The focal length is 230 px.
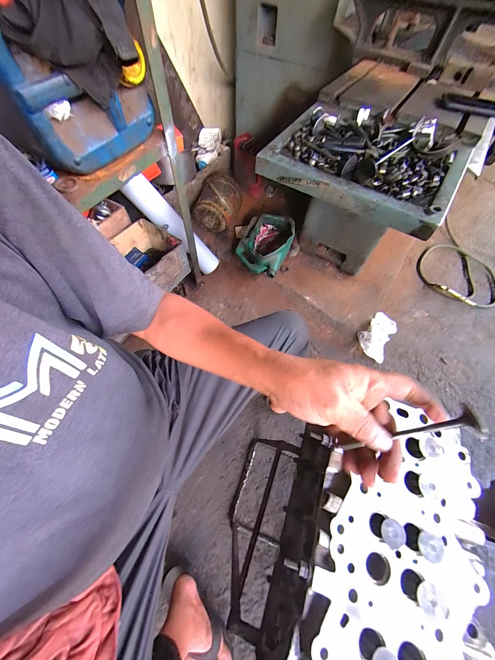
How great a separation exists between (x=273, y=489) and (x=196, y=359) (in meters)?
0.685

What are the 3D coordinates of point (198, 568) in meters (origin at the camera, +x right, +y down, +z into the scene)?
(-0.138, 0.668, 0.667)

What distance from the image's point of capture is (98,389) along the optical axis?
254 mm

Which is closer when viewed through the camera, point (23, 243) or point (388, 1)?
point (23, 243)

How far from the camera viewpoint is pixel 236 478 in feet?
2.505

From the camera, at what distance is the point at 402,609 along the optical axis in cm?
26.6

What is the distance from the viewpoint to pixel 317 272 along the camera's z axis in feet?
3.643

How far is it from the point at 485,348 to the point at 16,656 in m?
1.543

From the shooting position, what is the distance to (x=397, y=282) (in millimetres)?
1137

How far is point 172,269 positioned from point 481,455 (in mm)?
1301

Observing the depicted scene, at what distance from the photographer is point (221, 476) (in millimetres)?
768

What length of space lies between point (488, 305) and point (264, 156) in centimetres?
132.1

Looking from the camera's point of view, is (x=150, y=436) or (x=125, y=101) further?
(x=125, y=101)

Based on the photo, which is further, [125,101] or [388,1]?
[388,1]

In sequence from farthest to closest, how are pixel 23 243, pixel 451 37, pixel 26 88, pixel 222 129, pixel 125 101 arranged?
pixel 222 129, pixel 451 37, pixel 125 101, pixel 26 88, pixel 23 243

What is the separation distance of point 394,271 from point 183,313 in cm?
120.9

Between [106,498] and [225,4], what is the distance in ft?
4.304

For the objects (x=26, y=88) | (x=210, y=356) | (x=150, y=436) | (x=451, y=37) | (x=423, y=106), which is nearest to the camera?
(x=210, y=356)

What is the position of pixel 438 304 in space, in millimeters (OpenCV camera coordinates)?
(926, -125, 1119)

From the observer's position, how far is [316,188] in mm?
497

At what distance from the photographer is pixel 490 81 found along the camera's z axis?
61.2 centimetres

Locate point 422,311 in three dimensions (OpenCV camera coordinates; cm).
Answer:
(82.5, -9.0, 109.3)

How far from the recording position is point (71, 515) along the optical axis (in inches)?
8.46
